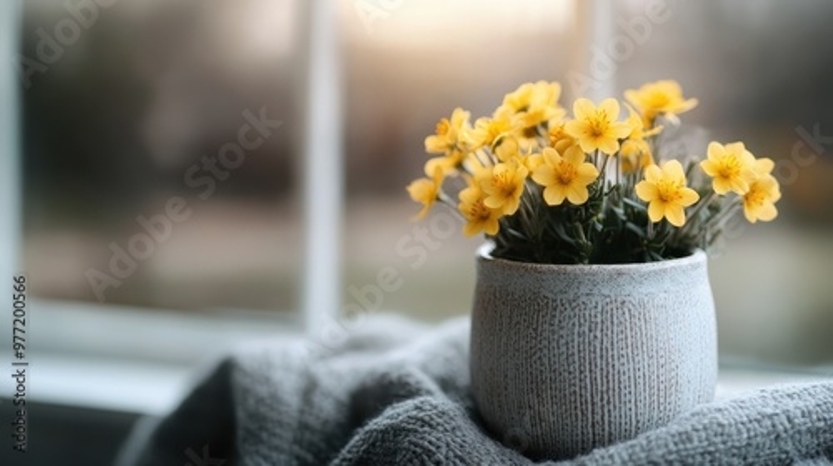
the yellow flower seen at (660, 100) camera distance (millimetres) = 597
depth at the spot at pixel (450, 138) (millimetres) = 593
sensor-to-grey ceramic pot seen at (588, 350) distance (millimetres) = 546
the spot at pixel (583, 312) z distance from camera (millimetres) = 547
the spot at pixel (532, 295) depth from viewpoint (millimetres) = 556
distance from the grey ceramic pot seen at (588, 350) to the spot at pixel (583, 312) (millimetres) = 16
depth of the spot at pixel (427, 360) (millimetres) = 653
